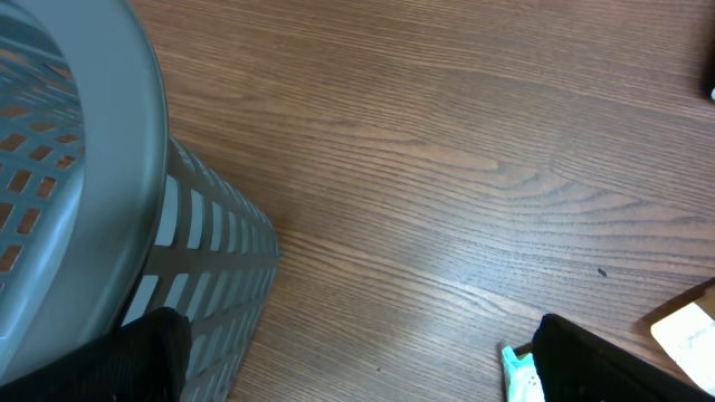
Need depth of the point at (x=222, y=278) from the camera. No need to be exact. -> That's 19 cm.
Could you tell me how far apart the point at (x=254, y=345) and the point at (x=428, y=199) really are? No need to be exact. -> Close to 22 cm.
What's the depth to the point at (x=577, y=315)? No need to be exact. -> 32 cm, roughly.
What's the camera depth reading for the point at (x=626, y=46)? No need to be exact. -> I'd say 36 cm.
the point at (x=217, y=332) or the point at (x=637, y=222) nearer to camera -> Pretty sure it's the point at (x=217, y=332).
